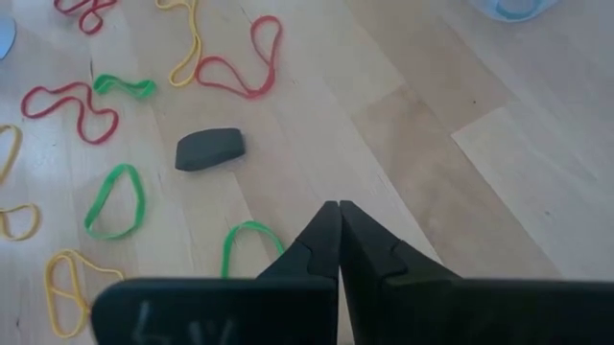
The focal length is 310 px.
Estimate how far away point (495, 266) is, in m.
0.168
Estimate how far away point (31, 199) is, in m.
0.279
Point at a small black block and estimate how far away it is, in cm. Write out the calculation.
Position in the image: (212, 147)
Endpoints: (175, 156), (242, 139)
Apparent size = sqrt((242 - 175)^2 + (156 - 139)^2) = 69 px
Physical size: about 5.1 cm
Depth = focal length * physical size / apparent size = 310 * 5.1 / 69 = 22.9 cm
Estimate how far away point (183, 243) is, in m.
0.223
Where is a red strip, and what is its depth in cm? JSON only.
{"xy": [45, 111], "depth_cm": 31.2}
